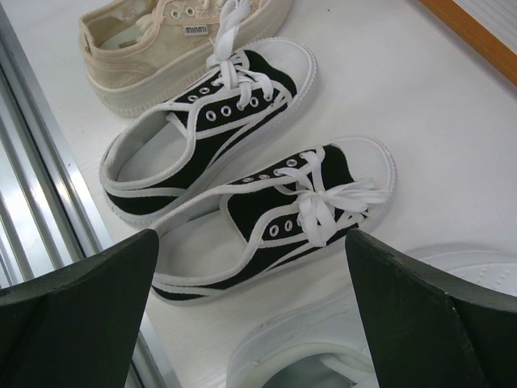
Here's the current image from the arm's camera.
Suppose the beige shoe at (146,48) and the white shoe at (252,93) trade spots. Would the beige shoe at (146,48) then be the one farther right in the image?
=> yes
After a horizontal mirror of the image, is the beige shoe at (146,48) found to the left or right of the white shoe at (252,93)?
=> right
